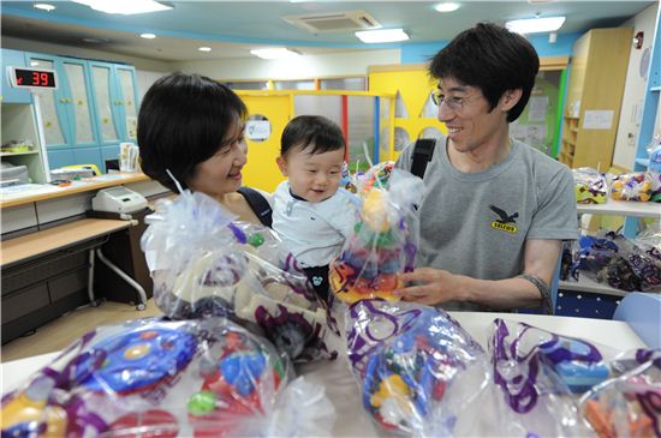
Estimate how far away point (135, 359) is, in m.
0.56
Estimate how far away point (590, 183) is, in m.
2.43
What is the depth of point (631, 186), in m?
2.55
